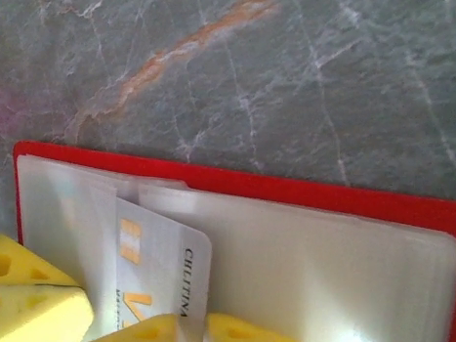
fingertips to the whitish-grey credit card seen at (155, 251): 2 cm
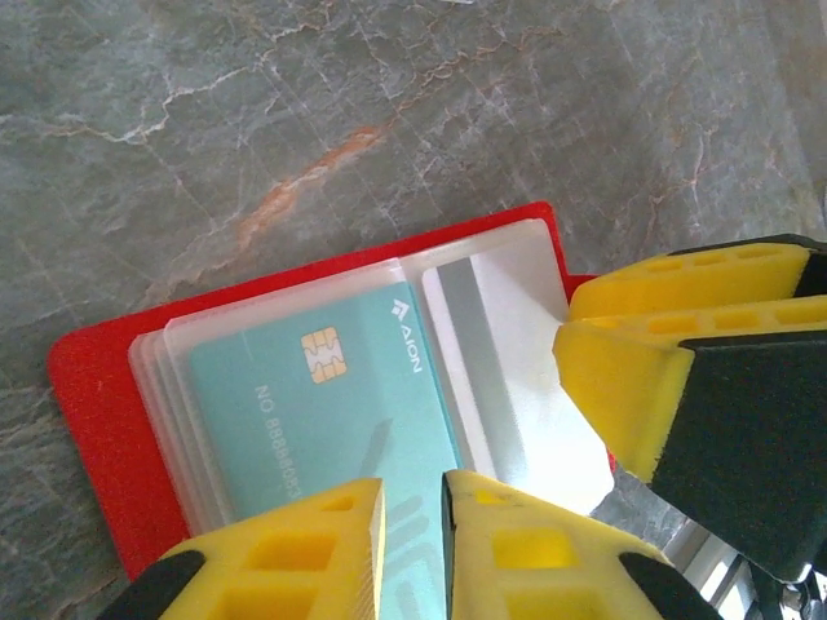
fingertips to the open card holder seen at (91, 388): 6 cm
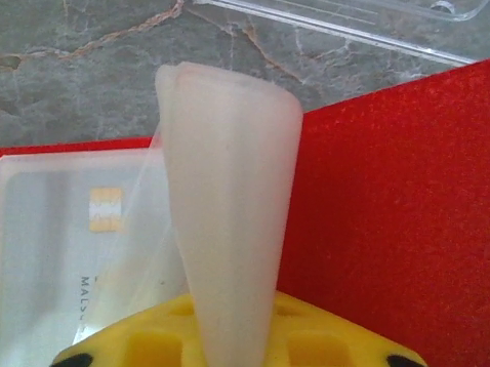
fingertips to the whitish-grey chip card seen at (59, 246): 5 cm
